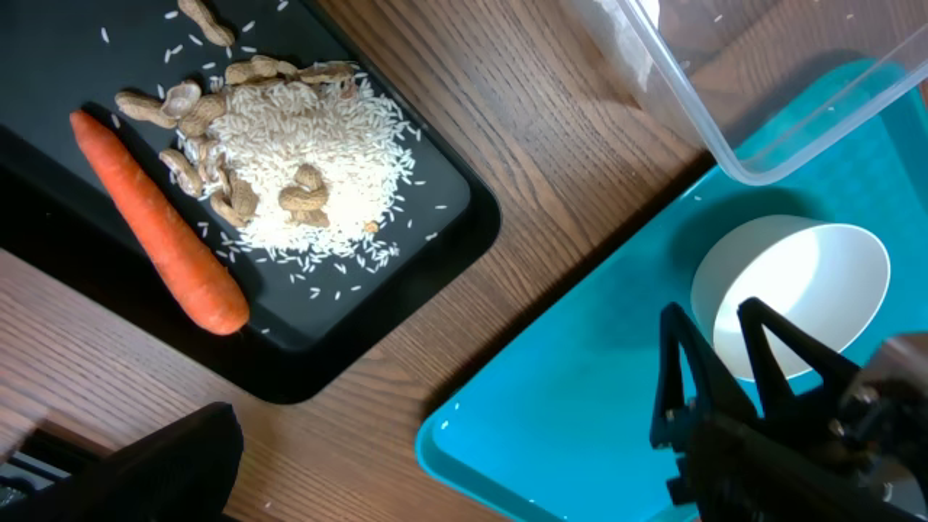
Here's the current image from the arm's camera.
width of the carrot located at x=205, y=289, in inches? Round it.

around 1 inch

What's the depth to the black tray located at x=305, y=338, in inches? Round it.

around 12 inches

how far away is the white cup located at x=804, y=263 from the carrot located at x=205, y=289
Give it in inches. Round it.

around 15 inches

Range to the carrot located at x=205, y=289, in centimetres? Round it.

around 26 centimetres

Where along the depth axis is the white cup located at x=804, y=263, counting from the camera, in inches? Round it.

around 12 inches

